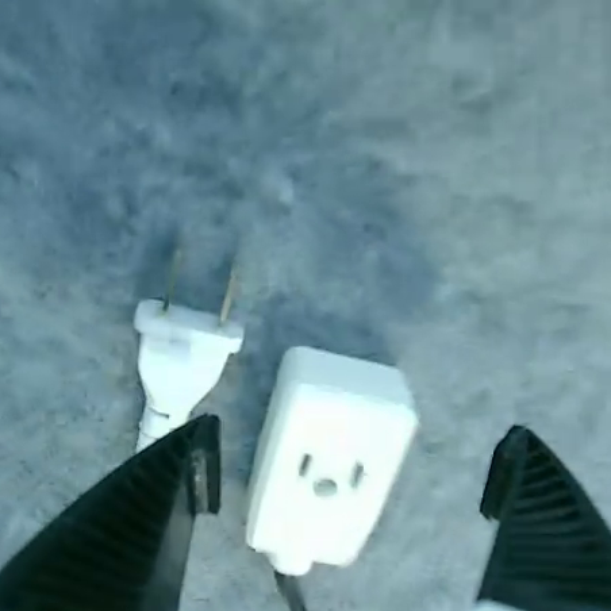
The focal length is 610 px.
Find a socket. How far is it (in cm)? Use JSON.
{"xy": [330, 453], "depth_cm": 13.1}
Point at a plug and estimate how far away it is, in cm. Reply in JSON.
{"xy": [183, 362], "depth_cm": 13.3}
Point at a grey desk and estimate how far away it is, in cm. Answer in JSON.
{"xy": [527, 164], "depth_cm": 13.3}
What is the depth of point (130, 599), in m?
0.082
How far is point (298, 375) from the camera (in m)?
0.130
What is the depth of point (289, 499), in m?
0.137
